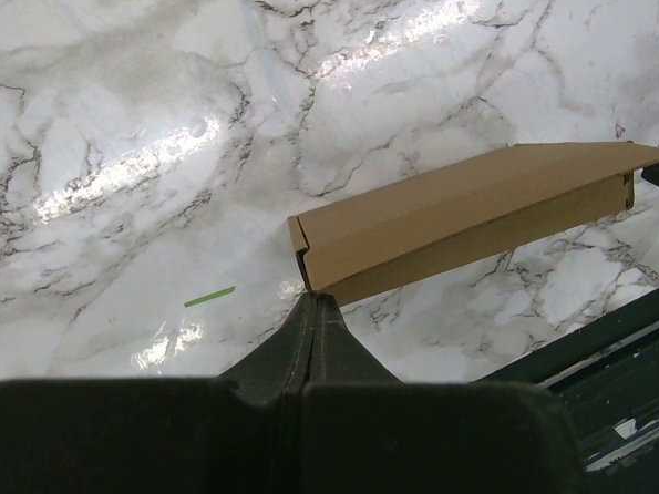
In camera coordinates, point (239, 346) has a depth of 9.6 in.
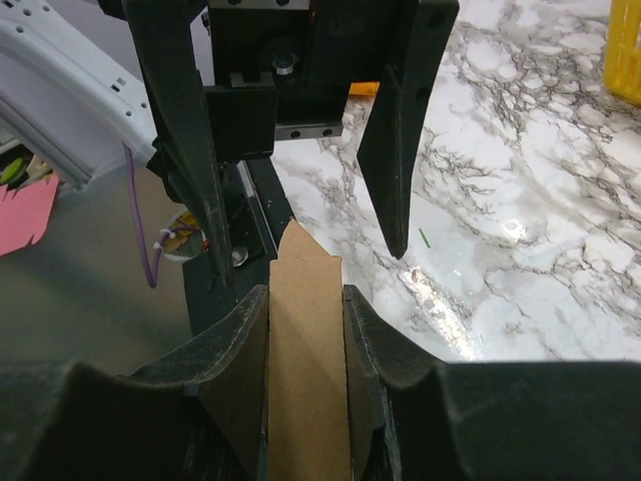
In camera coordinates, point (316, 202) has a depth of 20.2 in.
